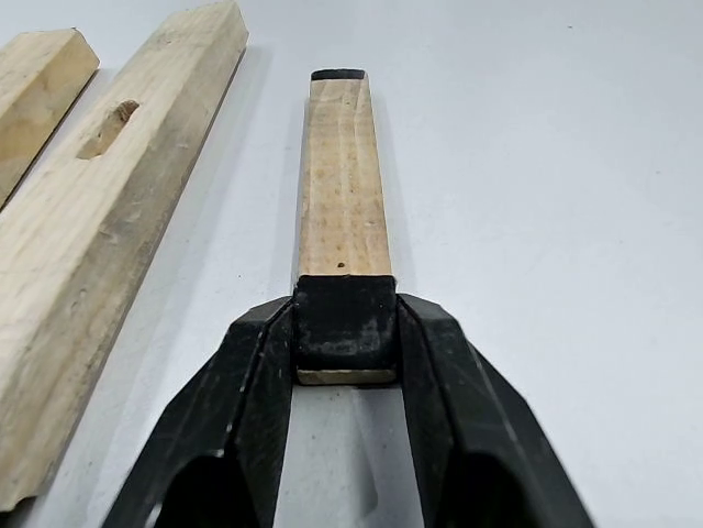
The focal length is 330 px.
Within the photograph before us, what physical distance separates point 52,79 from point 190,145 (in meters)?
0.10

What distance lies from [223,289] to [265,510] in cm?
7.3

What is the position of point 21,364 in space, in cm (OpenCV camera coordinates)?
(-7.4, 1.8, 7.5)

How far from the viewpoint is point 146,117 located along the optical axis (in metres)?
0.13

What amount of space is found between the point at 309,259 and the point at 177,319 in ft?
0.16

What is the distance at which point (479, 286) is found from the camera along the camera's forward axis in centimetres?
11.5

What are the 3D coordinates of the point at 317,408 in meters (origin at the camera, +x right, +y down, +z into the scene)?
(-0.008, 0.035, 0.093)

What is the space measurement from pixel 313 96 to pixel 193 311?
0.373ft

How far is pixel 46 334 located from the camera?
0.08 meters

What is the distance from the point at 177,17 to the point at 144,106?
0.09m

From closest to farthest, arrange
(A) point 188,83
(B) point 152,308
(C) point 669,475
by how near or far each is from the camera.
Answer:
(C) point 669,475
(B) point 152,308
(A) point 188,83

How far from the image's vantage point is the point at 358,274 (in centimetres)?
9.8

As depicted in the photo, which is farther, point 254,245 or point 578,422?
point 254,245

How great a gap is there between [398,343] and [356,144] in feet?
0.29

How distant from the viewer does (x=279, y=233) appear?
130 mm

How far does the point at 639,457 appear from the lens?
8.5cm

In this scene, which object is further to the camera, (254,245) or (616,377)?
(254,245)

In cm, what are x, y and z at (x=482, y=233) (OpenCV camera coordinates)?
(5.1, -2.0, 12.7)

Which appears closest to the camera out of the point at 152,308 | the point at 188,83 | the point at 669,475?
the point at 669,475

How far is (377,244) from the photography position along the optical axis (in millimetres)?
105

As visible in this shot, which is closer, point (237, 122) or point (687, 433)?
point (687, 433)

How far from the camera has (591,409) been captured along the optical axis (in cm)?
9.2

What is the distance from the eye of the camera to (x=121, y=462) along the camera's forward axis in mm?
86
